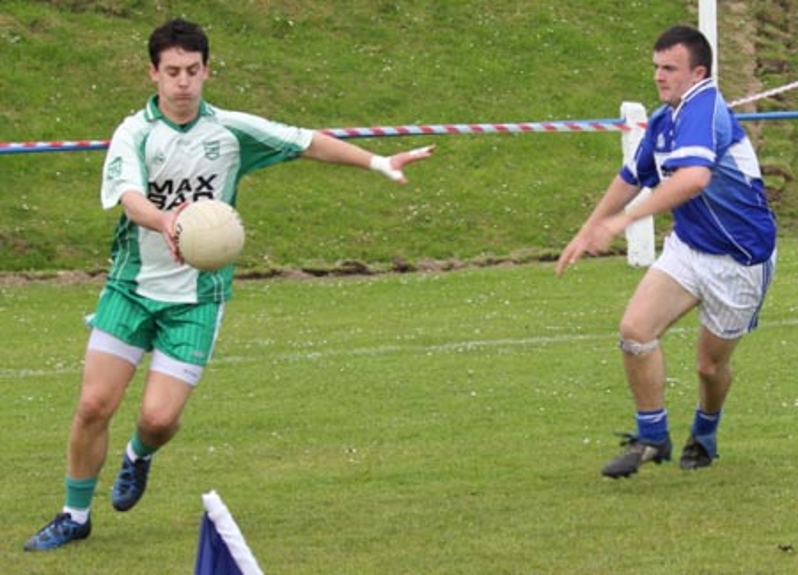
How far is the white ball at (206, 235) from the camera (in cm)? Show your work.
Opposite edges: (209, 199), (209, 270)
True span ≈ 27.3 cm
Apparent span = 270 - 199 = 71 px
Focal length ≈ 4020 px
Depth = focal length · true span / apparent span = 4020 · 27.3 / 71 = 1545.7 cm
